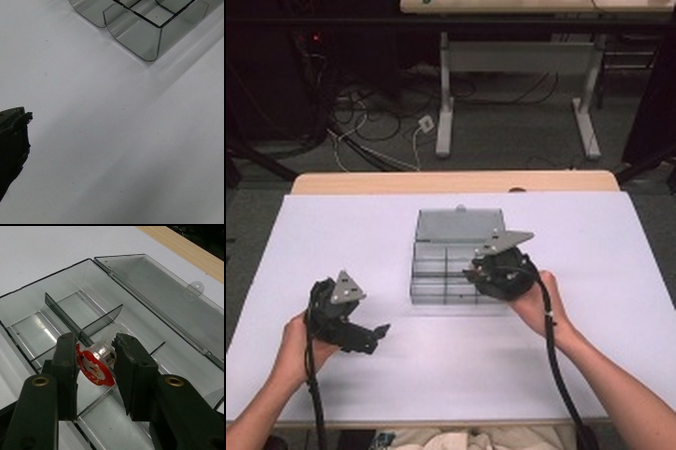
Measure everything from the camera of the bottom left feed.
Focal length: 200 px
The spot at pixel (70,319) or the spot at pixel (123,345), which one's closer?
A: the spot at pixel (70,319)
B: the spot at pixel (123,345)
B
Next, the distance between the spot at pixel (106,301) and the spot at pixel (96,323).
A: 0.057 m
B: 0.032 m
A
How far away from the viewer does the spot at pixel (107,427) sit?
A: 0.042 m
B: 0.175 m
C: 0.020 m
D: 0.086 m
B
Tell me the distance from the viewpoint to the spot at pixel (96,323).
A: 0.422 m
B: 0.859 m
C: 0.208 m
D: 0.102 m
C
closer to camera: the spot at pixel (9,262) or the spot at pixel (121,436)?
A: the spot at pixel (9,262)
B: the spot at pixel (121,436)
B
